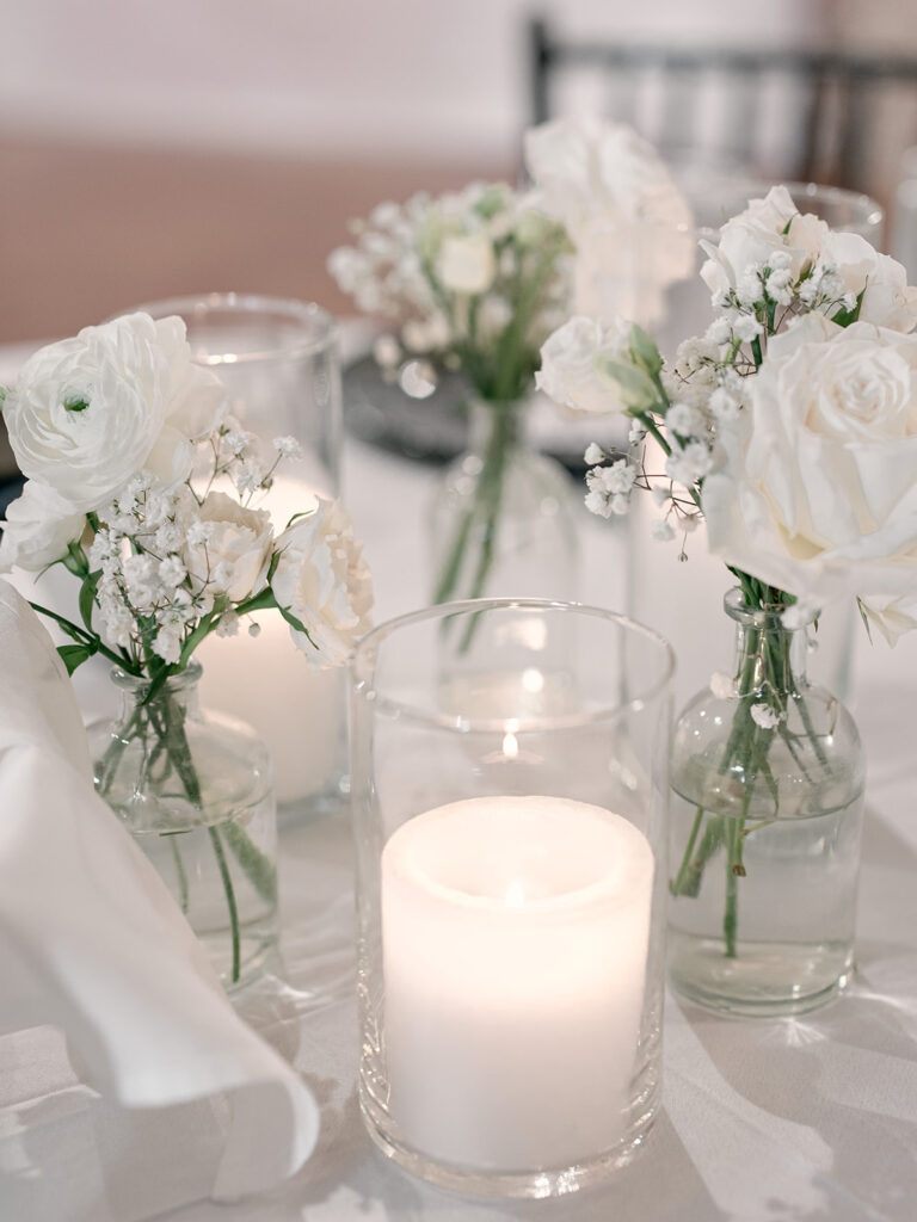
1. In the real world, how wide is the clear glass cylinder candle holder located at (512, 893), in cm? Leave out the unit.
8.3
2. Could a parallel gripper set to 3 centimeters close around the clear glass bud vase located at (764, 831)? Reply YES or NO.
NO
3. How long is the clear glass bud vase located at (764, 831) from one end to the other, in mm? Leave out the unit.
122
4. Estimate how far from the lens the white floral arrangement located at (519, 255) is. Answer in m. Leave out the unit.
0.903
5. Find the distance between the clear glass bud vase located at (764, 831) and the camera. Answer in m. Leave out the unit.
0.649
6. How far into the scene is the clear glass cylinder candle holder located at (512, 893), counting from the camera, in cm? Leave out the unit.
59.2
